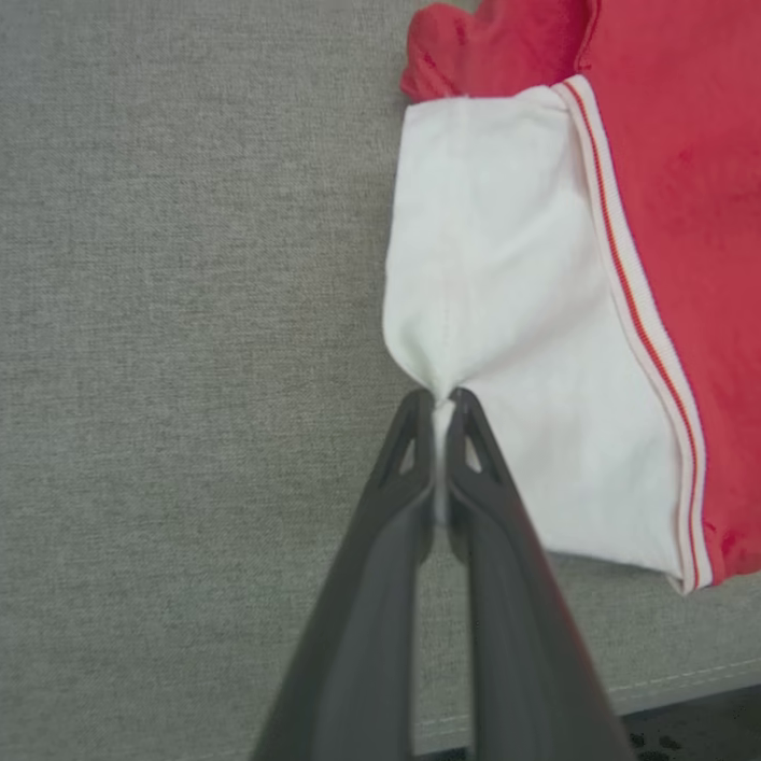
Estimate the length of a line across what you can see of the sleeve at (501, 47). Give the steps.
True size ≈ 6.4 cm
Opposite edges: (407, 53), (581, 43)
Size in pixels = √((581 - 407)² + (53 - 43)²) = 174 px
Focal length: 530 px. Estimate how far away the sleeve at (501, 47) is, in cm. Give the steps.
Depth = focal length × true size / size in pixels = 530 × 6.4 / 174 = 19.5 cm
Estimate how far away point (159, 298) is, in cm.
16.4
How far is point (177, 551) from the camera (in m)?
0.157
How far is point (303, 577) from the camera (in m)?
0.162
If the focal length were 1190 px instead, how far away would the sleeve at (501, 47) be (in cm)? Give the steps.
Depth = focal length × true size / size in pixels = 1190 × 6.4 / 174 = 43.8 cm
